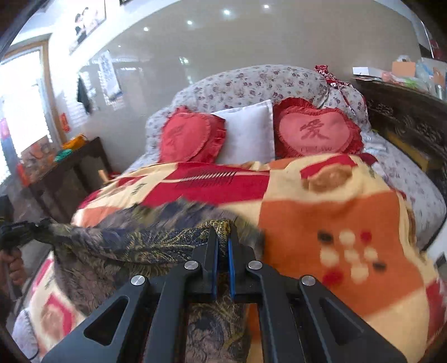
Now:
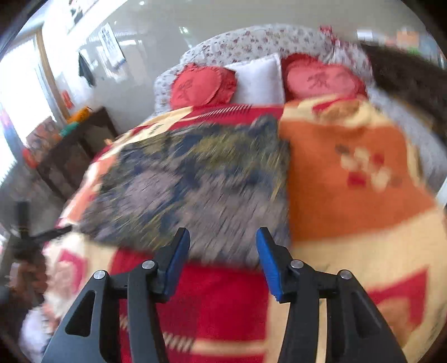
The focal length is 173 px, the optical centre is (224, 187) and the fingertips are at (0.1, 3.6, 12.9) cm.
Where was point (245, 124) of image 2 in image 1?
[225, 202]
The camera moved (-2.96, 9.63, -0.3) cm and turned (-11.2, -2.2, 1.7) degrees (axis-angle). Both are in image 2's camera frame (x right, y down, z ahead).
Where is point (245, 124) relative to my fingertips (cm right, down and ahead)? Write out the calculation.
Same point in image 1: (225, 202)
Lens distortion: too large to triangulate
Estimated depth ≈ 32.9 cm
Right of the camera ≈ 4.3 cm
Down from the camera ≈ -12.9 cm
Offset = (right, down, depth) - fingertips = (4.3, -12.9, 32.9) - (0.1, 3.6, 12.9) = (4.2, -16.5, 20.0) cm
Would closing now pinch that exact spot? no
